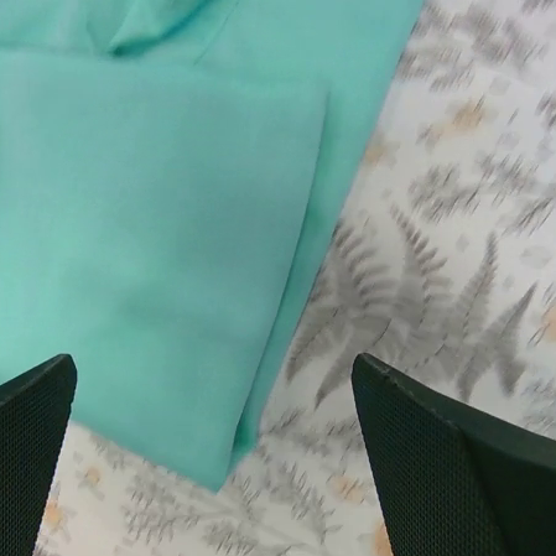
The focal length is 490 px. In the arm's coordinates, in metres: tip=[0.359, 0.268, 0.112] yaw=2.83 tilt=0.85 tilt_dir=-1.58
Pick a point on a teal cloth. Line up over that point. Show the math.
Teal cloth: pixel (342, 43)
Going straight down, the gripper lands at: (270, 333)
Error right in the picture ~ 0.028 m
Error up in the picture ~ 0.131 m
Picture right, in the arm's axes = (cos(yaw), sin(yaw)) = (cos(2.83), sin(2.83)) = (-0.952, 0.307)
Picture up, in the arm's axes = (-sin(yaw), cos(yaw)) = (-0.307, -0.952)
Move = error right * picture right + error up * picture up = 0.028 * (-0.952, 0.307) + 0.131 * (-0.307, -0.952) = (-0.067, -0.116) m
New position = tip + move = (0.359, 0.268) + (-0.067, -0.116) = (0.292, 0.152) m
Distance to move = sqrt((-0.067)**2 + (-0.116)**2) = 0.134 m
Lined up before the move (within 0.02 m)? 0.134 >= 0.02, so no
